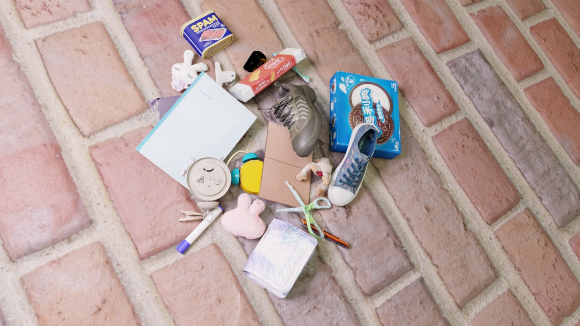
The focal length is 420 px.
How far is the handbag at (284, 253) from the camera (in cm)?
99.6
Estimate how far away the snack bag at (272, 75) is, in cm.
113.9
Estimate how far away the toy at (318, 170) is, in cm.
109.4
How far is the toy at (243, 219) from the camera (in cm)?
100.5
